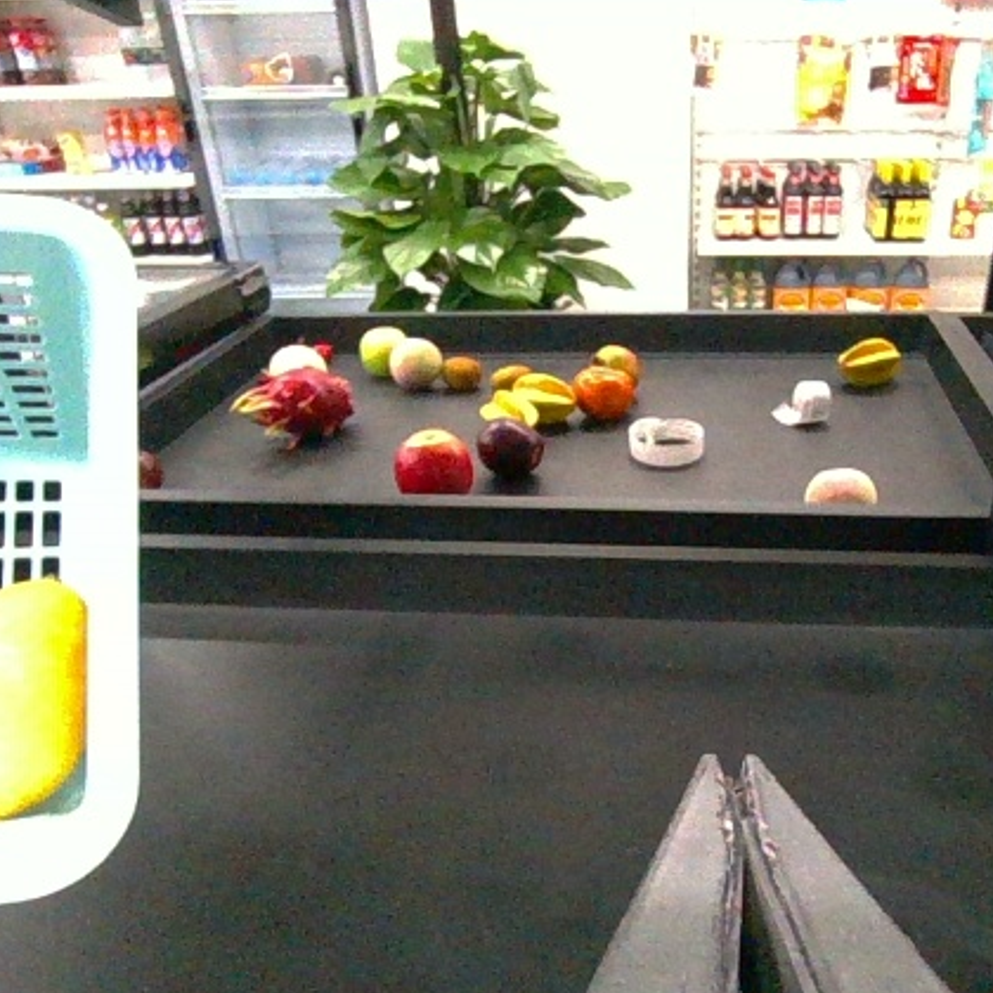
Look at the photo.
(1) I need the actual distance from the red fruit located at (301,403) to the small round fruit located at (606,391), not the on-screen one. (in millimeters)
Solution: about 414 mm
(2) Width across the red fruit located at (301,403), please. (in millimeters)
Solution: about 96 mm
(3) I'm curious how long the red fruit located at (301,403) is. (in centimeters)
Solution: about 13.7 cm
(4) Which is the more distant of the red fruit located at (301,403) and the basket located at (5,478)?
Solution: the red fruit
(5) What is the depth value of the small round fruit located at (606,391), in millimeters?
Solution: about 1325 mm
